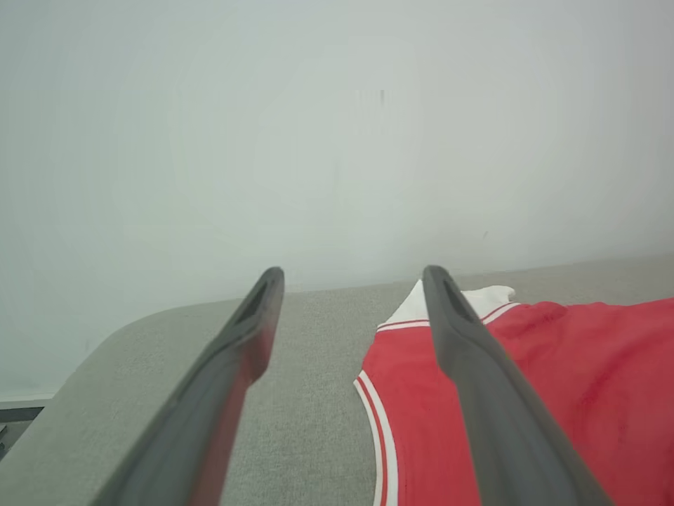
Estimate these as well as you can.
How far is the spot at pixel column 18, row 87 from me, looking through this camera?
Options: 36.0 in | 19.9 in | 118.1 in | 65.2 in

19.9 in

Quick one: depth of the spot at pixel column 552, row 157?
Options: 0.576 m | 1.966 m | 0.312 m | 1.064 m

0.576 m

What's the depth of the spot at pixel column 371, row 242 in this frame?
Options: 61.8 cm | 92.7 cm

61.8 cm

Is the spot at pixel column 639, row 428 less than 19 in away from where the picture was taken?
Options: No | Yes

Yes

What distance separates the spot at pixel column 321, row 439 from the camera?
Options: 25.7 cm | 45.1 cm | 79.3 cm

25.7 cm

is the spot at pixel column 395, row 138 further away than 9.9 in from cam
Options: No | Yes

Yes

